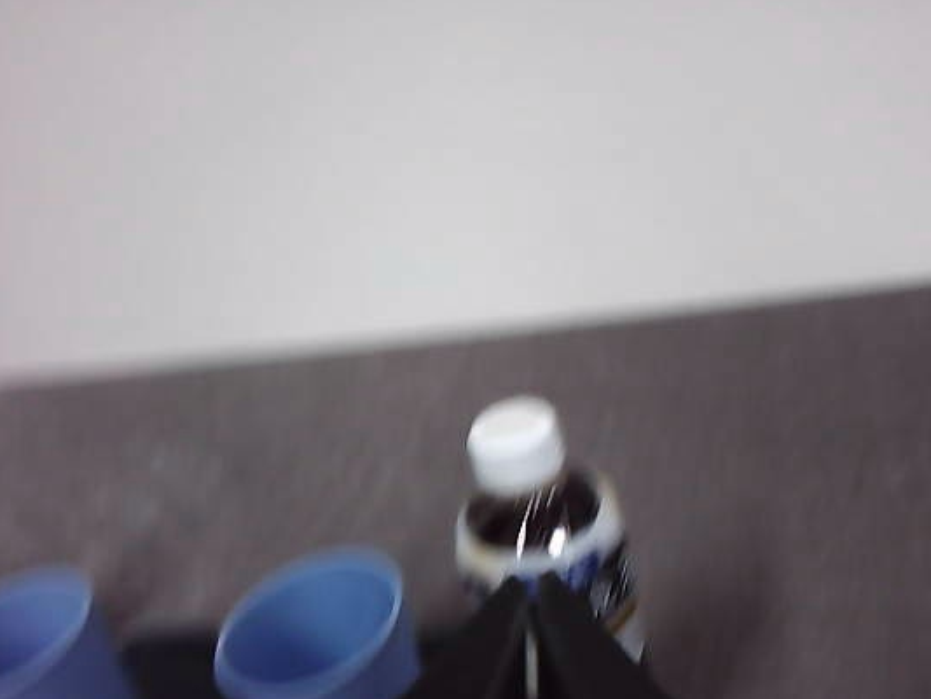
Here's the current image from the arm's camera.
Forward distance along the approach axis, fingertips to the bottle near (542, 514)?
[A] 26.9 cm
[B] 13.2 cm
[B] 13.2 cm
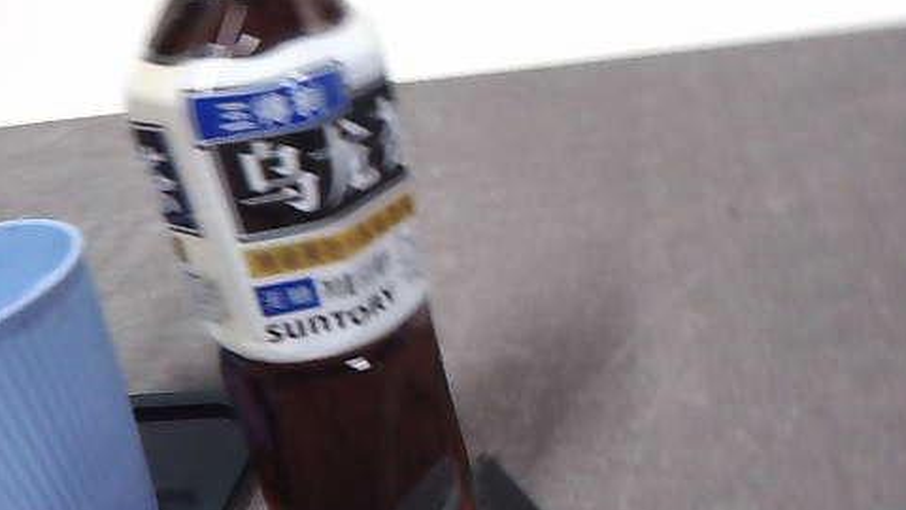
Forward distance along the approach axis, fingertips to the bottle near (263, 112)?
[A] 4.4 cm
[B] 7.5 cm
[B] 7.5 cm
